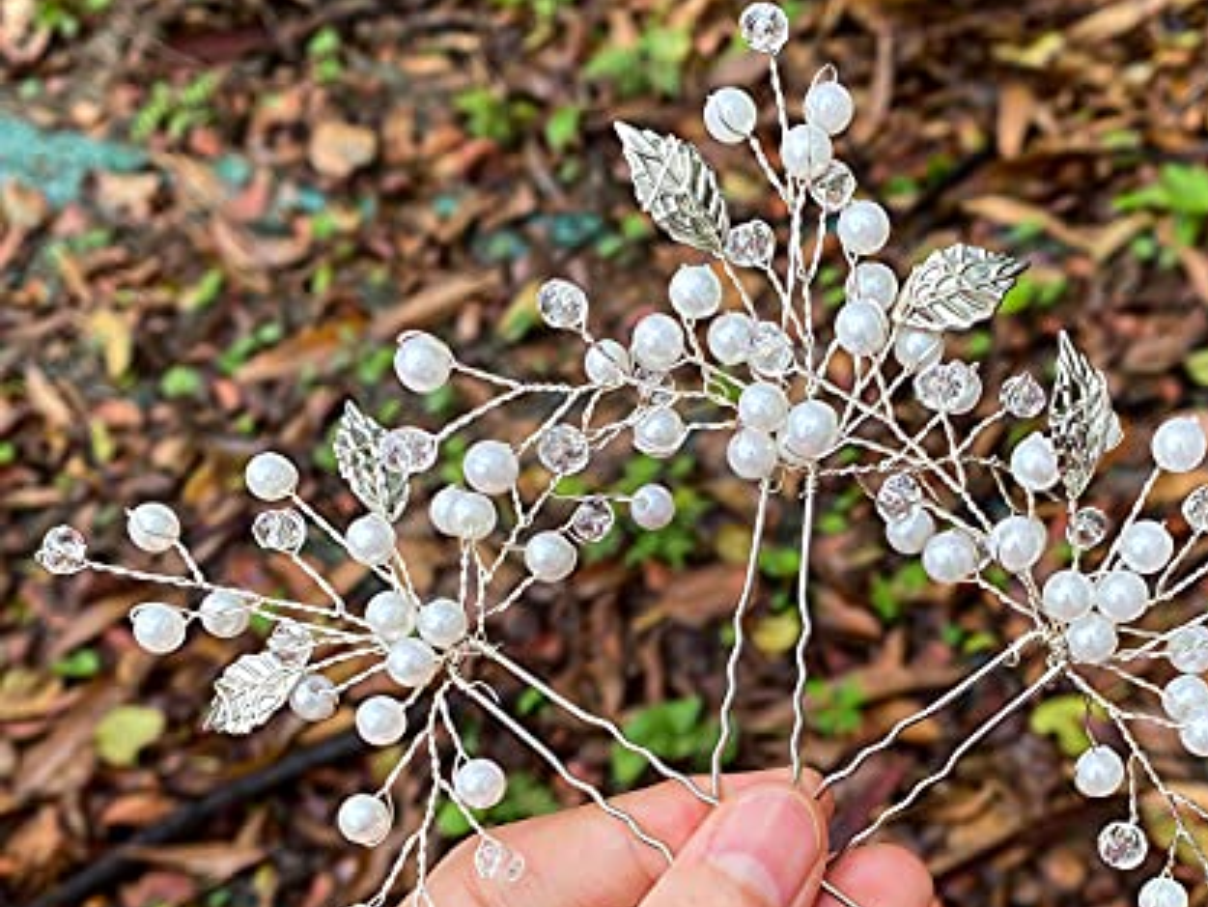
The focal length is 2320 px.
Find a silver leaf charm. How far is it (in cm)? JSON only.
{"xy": [1079, 418], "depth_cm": 33.7}
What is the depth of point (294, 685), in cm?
34.3
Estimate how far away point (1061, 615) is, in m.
0.336
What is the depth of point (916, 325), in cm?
34.6
